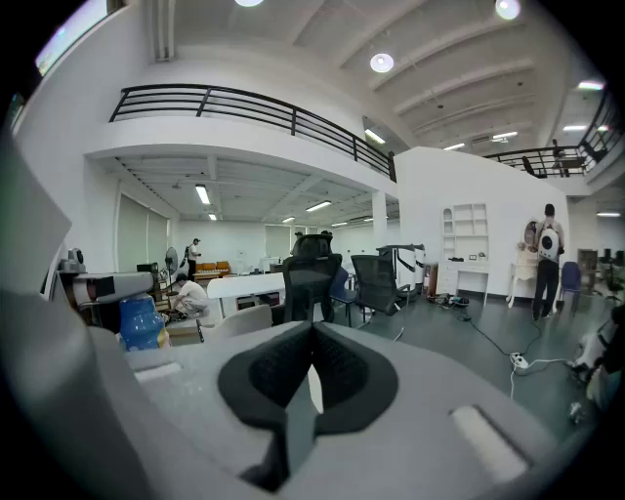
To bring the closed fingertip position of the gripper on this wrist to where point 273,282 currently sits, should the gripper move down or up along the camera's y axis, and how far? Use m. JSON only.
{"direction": "down", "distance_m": 0.285}

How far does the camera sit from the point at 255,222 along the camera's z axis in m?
6.028

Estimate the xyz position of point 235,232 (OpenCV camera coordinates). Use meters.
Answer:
(-3.214, -0.625, 5.623)

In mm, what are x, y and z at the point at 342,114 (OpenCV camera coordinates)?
(714, -3371, 2927)

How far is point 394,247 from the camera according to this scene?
2565 mm

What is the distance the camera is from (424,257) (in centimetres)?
285.8

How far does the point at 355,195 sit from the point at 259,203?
10.332 feet

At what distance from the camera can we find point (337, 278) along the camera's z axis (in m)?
2.059

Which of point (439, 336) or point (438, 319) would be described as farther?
point (438, 319)

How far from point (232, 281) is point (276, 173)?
239.9 cm

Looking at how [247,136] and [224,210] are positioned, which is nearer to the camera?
[247,136]

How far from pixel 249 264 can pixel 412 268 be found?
581.1 cm

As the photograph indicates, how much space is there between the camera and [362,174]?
286.1 cm

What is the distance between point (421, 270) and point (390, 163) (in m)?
3.208

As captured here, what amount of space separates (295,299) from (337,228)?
591.7 centimetres

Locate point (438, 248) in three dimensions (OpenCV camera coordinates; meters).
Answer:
(2.839, 0.010, 2.756)

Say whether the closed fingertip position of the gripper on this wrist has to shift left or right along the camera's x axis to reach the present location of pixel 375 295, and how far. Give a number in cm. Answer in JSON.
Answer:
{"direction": "right", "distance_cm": 66.4}

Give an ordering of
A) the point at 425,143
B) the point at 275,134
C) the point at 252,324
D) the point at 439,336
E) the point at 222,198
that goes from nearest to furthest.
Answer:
the point at 252,324 → the point at 439,336 → the point at 275,134 → the point at 222,198 → the point at 425,143

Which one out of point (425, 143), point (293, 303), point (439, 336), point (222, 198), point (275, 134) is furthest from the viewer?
point (425, 143)

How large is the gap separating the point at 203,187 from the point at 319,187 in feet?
8.691

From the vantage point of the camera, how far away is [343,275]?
2118mm

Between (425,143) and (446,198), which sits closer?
(446,198)

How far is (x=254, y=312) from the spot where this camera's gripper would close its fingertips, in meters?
0.743

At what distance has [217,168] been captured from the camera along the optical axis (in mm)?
2234

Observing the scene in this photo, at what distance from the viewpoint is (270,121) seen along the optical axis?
6.350 ft

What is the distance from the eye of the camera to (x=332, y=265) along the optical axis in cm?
115.9

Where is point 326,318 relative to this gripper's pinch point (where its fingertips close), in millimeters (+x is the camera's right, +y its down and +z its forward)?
(118, 569, 1109)
